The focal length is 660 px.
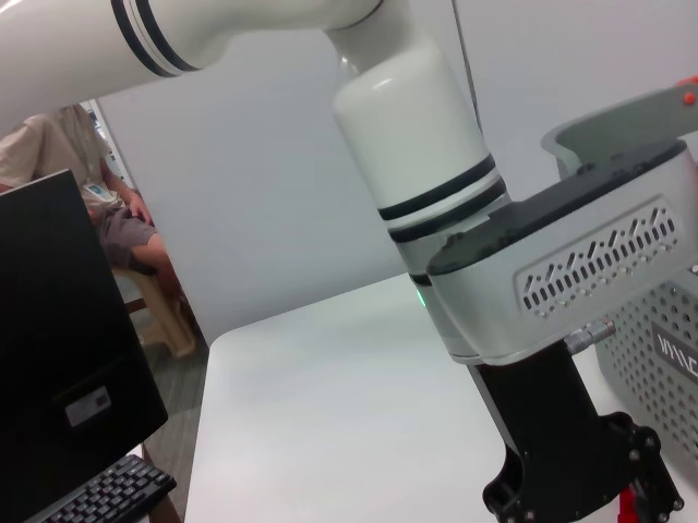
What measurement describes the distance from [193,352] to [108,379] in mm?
1792

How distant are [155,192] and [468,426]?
447mm

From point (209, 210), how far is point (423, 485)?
1.400 ft

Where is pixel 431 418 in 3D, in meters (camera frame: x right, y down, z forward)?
(0.060, 0.122, 0.526)

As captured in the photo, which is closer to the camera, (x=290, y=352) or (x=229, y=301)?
(x=290, y=352)

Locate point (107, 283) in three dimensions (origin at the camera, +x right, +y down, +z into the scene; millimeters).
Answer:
(-276, 20, 740)

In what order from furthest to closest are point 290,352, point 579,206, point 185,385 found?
1. point 185,385
2. point 290,352
3. point 579,206

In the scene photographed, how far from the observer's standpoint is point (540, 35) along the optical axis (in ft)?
2.385

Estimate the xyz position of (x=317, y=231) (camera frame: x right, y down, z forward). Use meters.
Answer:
(-0.045, -0.040, 0.782)

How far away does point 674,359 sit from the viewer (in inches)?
14.18

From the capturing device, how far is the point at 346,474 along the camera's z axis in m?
0.498

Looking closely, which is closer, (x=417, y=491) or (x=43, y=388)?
(x=417, y=491)

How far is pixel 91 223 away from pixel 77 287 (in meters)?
0.070

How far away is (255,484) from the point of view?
20.38 inches

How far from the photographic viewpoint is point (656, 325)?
368mm

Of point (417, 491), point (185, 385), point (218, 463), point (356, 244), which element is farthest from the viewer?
point (185, 385)

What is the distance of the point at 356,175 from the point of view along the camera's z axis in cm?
76.0

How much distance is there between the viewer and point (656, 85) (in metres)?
0.764

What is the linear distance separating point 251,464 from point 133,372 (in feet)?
1.045

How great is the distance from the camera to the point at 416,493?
46.1 centimetres

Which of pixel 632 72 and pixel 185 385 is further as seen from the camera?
pixel 185 385

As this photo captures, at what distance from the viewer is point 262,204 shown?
0.764m
